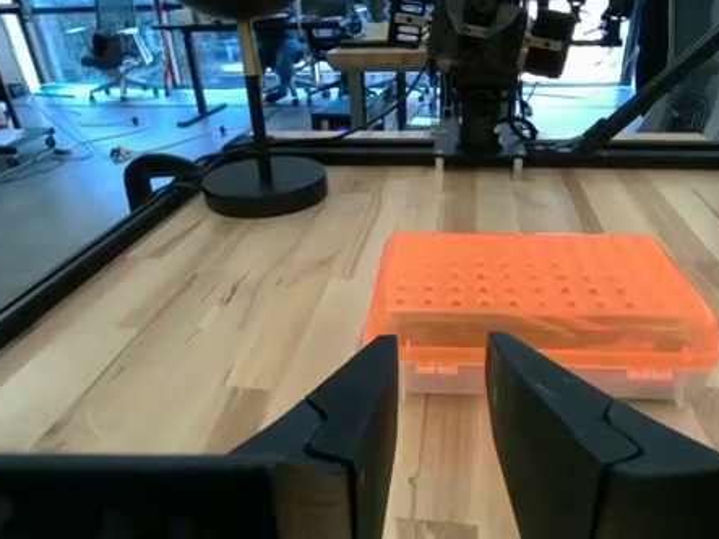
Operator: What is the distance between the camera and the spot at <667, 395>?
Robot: 30.8 centimetres
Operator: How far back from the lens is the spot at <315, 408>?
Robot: 7.3 centimetres
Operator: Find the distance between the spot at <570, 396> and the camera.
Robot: 7.4 centimetres
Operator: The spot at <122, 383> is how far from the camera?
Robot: 37.2 centimetres
